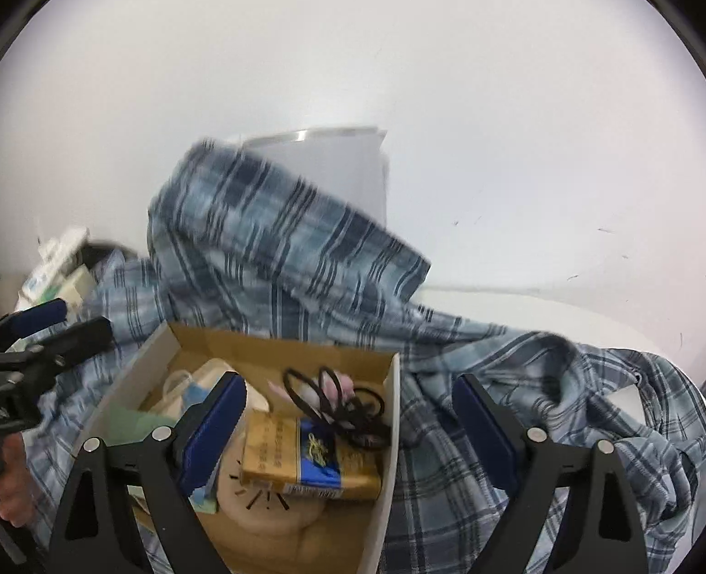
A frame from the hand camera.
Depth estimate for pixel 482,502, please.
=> 11.9 cm.
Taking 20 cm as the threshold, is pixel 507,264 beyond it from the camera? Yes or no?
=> Yes.
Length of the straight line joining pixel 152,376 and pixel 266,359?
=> 12.8 cm.
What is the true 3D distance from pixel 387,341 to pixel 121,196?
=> 51.8 cm.
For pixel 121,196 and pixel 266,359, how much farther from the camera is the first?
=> 11.9 cm.
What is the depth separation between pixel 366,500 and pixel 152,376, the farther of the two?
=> 7.1 cm.
